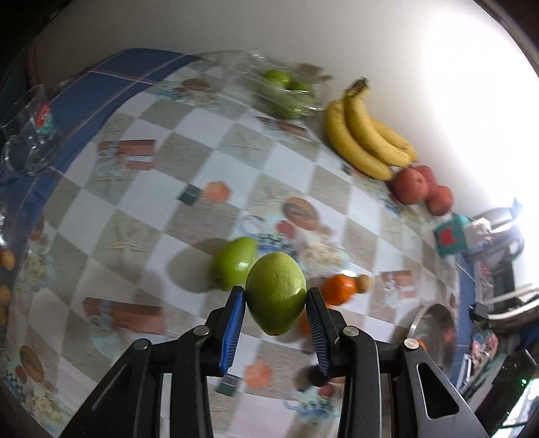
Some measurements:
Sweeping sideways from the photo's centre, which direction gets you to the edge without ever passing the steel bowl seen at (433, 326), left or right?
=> Left.
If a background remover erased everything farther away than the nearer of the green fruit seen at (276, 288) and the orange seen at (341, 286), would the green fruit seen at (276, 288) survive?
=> Yes.
